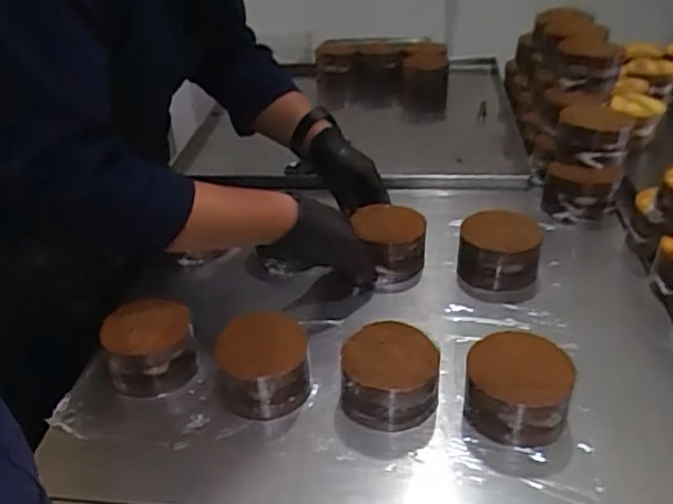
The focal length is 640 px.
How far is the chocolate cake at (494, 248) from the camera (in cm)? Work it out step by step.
Endpoints: (500, 209), (500, 299)
True size ≈ 11.7 cm
Size in the image = 299 − 209 = 90 px
Distance from the camera = focal length × true size / size in the image = 640 × 11.7 / 90 = 83.2 cm
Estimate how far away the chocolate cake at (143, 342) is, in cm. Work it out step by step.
Endpoints: (149, 298), (149, 397)
True size ≈ 11.2 cm
Size in the image = 397 − 298 = 99 px
Distance from the camera = focal length × true size / size in the image = 640 × 11.2 / 99 = 72.4 cm
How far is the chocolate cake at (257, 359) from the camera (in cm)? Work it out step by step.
Endpoints: (262, 310), (262, 420)
True size ≈ 11.8 cm
Size in the image = 420 − 310 = 110 px
Distance from the camera = focal length × true size / size in the image = 640 × 11.8 / 110 = 68.7 cm
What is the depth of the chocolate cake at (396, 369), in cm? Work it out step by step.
Endpoints: (390, 320), (390, 432)
True size ≈ 11.6 cm
Size in the image = 432 − 320 = 112 px
Distance from the camera = focal length × true size / size in the image = 640 × 11.6 / 112 = 66.3 cm
